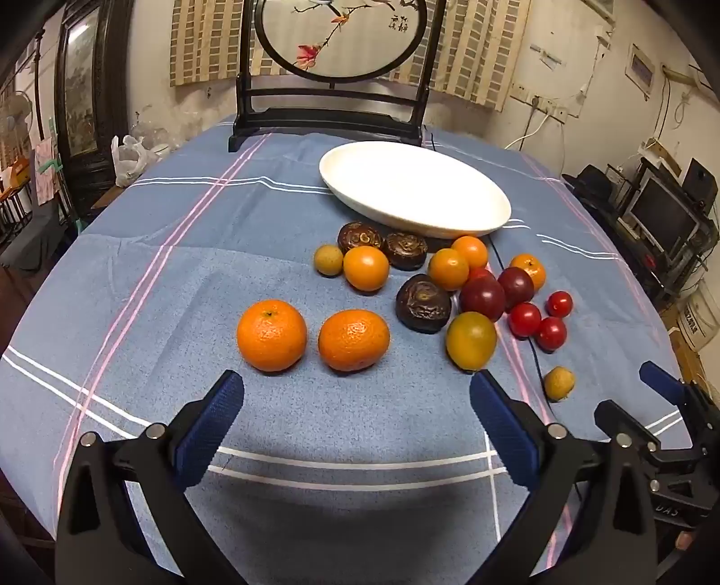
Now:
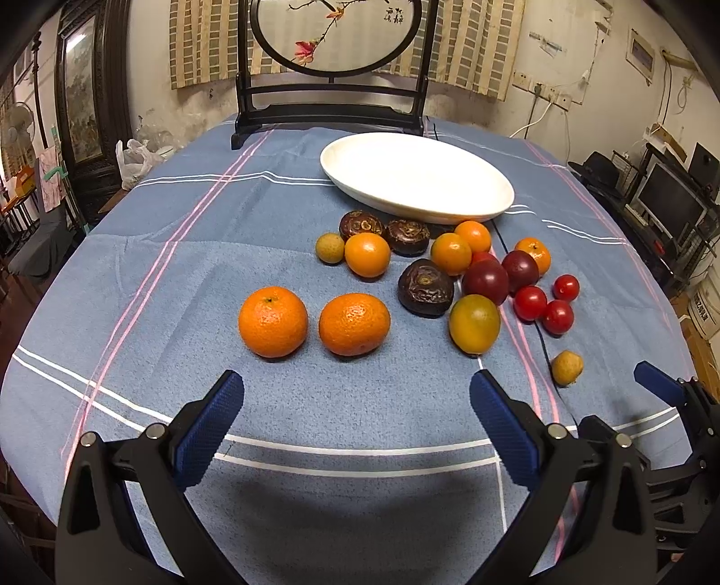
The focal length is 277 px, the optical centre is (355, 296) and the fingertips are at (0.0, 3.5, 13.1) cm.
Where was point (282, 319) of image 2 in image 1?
[282, 334]
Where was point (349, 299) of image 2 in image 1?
[350, 315]
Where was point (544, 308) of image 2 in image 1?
[538, 324]
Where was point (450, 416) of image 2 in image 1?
[445, 430]
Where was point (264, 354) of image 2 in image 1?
[262, 368]
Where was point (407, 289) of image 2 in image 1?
[406, 305]
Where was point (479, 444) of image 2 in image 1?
[474, 458]
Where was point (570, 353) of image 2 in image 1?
[562, 369]
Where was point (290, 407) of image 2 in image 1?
[288, 421]
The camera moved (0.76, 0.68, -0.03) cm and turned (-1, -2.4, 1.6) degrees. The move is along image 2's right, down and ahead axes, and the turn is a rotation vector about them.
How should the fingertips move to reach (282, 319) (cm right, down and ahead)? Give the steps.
Match in image 1: (282, 334)
Lens distortion: small
Corrected for the turn = (282, 334) rotated by (1, 2.4, -1.6) degrees = (295, 331)
Parallax in x = 295 - 282 = 13 px
Pixels from centre = 295 - 355 = -60 px
Depth = (focal length · move right - pixels from centre · move ahead) / parallax = (277 · 0.76 - (-60) · (-0.03)) / 13 = (210.52 - 1.8) / 13 = 208.72 / 13 = 16.1 cm
Right of the camera ≈ -4.4 cm
Down from the camera ≈ 1.4 cm
Offset = (right, down, depth) - fingertips = (-4.4, 1.4, 16.1) - (0.0, 3.5, 13.1) = (-4.4, -2.1, 3.0) cm
Would the fingertips close on that exact spot? no
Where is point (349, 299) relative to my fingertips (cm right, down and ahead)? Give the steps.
Match in image 1: (350, 315)
Lens distortion: small
Corrected for the turn = (350, 315) rotated by (1, 2.4, -1.6) degrees = (362, 310)
Parallax in x = 362 - 349 = 13 px
Pixels from centre = 362 - 355 = 7 px
Depth = (focal length · move right - pixels from centre · move ahead) / parallax = (277 · 0.76 - 7 · (-0.03)) / 13 = (210.52 - (-0.21)) / 13 = 210.73 / 13 = 16.2 cm
Right of the camera = (x - centre x) · depth / focal length = (349 - 355) · 16.2 / 277 = -0.4 cm
Down from the camera = (y - centre y) · depth / focal length = (299 - 296) · 16.2 / 277 = 0.2 cm
Offset = (right, down, depth) - fingertips = (-0.4, 0.2, 16.2) - (0.0, 3.5, 13.1) = (-0.4, -3.3, 3.1) cm
Would the fingertips close on that exact spot? no
